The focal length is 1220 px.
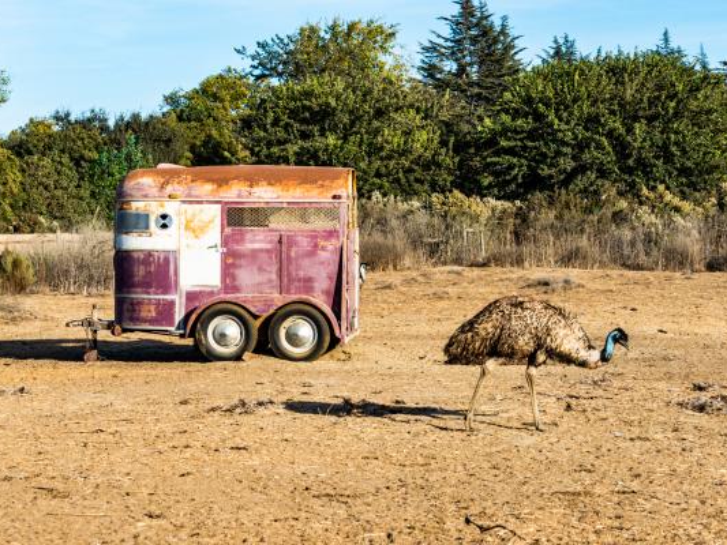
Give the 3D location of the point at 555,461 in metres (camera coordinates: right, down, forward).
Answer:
(1.53, 1.50, 9.74)

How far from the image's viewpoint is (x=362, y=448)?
1029cm

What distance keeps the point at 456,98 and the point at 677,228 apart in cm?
4497

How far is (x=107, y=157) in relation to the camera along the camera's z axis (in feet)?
195

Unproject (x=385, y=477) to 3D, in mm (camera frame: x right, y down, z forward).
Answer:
(164, 1548, 9212)

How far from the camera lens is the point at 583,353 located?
36.1ft

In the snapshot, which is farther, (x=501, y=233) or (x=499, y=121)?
(x=499, y=121)

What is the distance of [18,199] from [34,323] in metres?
35.6

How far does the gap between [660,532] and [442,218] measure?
2475 cm

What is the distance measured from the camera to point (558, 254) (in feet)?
93.7

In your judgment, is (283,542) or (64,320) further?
(64,320)

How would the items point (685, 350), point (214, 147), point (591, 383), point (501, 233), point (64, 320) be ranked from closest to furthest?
point (591, 383), point (685, 350), point (64, 320), point (501, 233), point (214, 147)

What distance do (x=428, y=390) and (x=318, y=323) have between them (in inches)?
116

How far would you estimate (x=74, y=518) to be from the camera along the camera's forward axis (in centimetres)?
804

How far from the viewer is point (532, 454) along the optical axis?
394 inches

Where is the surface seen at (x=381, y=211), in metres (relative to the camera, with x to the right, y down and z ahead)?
(0.49, -1.67, 33.57)

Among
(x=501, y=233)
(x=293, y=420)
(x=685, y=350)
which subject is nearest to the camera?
(x=293, y=420)

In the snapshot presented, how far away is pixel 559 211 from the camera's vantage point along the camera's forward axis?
31688 mm

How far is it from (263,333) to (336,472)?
7.37 meters

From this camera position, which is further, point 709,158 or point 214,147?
point 214,147

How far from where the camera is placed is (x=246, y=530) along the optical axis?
773cm

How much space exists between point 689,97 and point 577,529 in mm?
37172

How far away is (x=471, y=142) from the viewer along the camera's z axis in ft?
159
